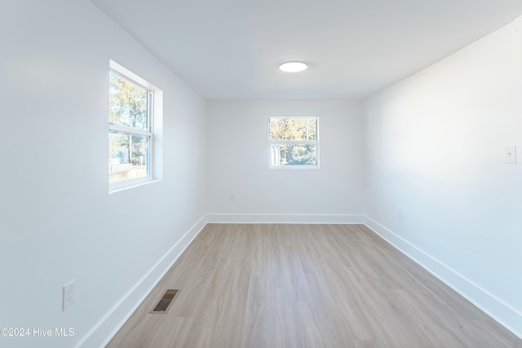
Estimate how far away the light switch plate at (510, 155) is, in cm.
184.3
